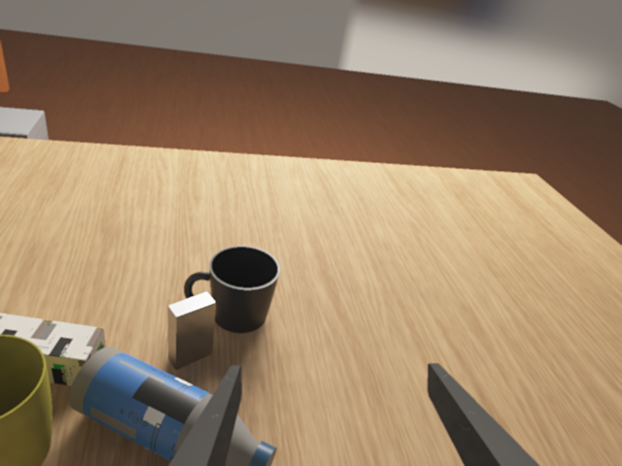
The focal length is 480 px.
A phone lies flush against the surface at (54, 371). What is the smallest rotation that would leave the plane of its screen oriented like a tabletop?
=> 90°
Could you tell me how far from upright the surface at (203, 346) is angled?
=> 0°
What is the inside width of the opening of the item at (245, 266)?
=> 3.0 inches
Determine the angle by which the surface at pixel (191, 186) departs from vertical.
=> 90°
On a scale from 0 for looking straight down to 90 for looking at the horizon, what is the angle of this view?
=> 57°
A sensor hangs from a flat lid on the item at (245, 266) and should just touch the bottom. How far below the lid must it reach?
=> 2.7 inches
